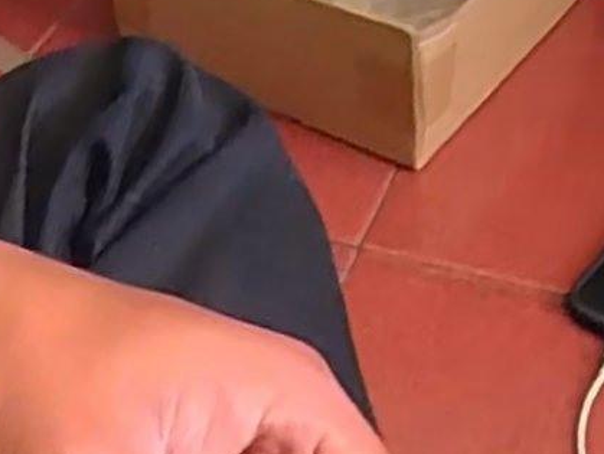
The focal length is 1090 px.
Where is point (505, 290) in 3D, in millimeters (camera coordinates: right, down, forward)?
(109, 34, 585)

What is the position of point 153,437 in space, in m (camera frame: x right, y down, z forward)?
(-0.028, 0.040, 0.212)

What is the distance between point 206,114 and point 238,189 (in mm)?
31

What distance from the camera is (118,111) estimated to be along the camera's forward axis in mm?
320

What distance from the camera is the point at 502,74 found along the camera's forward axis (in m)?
0.691

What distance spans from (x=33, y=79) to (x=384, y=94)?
1.059 ft

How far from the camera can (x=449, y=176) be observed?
2.142ft

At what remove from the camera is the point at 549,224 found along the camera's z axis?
633 millimetres

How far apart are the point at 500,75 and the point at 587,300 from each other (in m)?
0.184

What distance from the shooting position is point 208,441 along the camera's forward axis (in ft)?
0.721

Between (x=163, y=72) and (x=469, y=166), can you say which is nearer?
(x=163, y=72)

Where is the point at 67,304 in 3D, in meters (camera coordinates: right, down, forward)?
(-0.049, 0.016, 0.228)

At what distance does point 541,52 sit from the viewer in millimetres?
729

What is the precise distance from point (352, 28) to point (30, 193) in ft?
1.064

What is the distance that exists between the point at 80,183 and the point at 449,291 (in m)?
0.318

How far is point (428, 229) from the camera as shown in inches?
24.55

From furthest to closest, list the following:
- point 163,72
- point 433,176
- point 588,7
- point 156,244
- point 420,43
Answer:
point 588,7, point 433,176, point 420,43, point 163,72, point 156,244

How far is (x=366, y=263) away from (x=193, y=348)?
39.7 centimetres

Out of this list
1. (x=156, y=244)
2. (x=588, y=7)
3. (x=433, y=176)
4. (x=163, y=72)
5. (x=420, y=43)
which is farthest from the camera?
(x=588, y=7)

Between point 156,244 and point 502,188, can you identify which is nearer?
point 156,244

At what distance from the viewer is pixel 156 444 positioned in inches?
8.36

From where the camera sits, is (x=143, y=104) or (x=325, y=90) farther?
(x=325, y=90)

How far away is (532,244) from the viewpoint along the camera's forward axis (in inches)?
24.65
